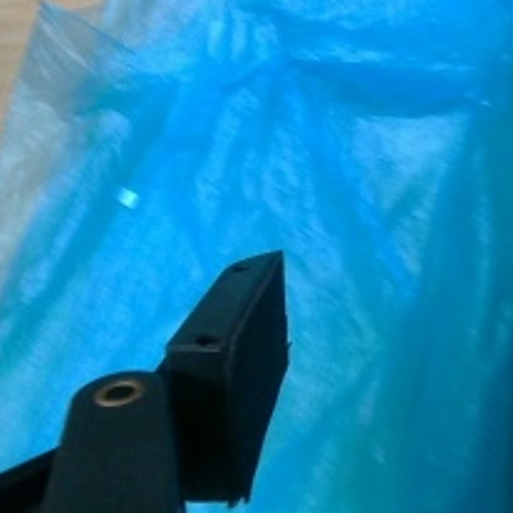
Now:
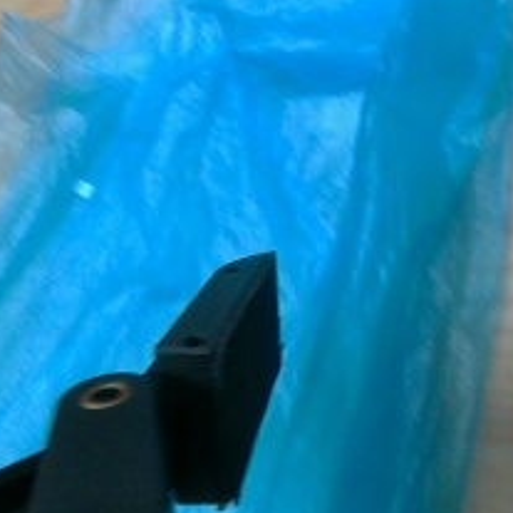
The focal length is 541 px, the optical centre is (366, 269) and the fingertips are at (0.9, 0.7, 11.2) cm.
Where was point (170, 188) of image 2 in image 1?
[225, 203]
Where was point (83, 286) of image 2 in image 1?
[132, 305]
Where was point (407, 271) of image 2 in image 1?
[497, 309]
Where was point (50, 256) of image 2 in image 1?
[95, 271]
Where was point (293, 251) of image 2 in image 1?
[371, 282]
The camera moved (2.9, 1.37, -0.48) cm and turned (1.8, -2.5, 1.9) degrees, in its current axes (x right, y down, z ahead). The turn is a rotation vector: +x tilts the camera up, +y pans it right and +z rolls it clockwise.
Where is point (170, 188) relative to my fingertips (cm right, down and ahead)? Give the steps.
In image 1: (225, 203)
Lens distortion: small
With the camera's turn undone = (225, 203) rotated by (-1.8, 2.5, -1.9) degrees = (249, 225)
Disparity in x = 249 - 170 = 79 px
Pixels from centre = 249 - 366 = -117 px
Depth = (focal length * move right - pixels from centre * move ahead) / disparity = (541 * 2.9 - (-117) * (-0.48)) / 79 = (1568.9 - 56.16) / 79 = 1512.74 / 79 = 19.1 cm
Right of the camera = (x - centre x) * depth / focal length = (170 - 366) * 19.1 / 541 = -6.9 cm
Down from the camera = (y - centre y) * depth / focal length = (188 - 269) * 19.1 / 541 = -2.9 cm
Offset = (right, down, depth) - fingertips = (-6.9, -2.9, 19.1) - (0.9, 0.7, 11.2) = (-7.8, -3.6, 7.9) cm
Is that point where the fingertips would close? no
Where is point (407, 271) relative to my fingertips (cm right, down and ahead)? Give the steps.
In image 1: (497, 309)
Lens distortion: small
With the camera's turn undone = (497, 309) rotated by (-1.8, 2.5, -1.9) degrees = (524, 322)
Disparity in x = 524 - 407 = 117 px
Pixels from centre = 524 - 366 = 158 px
Depth = (focal length * move right - pixels from centre * move ahead) / disparity = (541 * 2.9 - 158 * (-0.48)) / 117 = (1568.9 - (-75.84)) / 117 = 1644.74 / 117 = 14.1 cm
Right of the camera = (x - centre x) * depth / focal length = (407 - 366) * 14.1 / 541 = 1.1 cm
Down from the camera = (y - centre y) * depth / focal length = (271 - 269) * 14.1 / 541 = 0.1 cm
Offset = (right, down, depth) - fingertips = (1.1, 0.1, 14.1) - (0.9, 0.7, 11.2) = (0.2, -0.6, 2.9) cm
Is that point where the fingertips would close? no
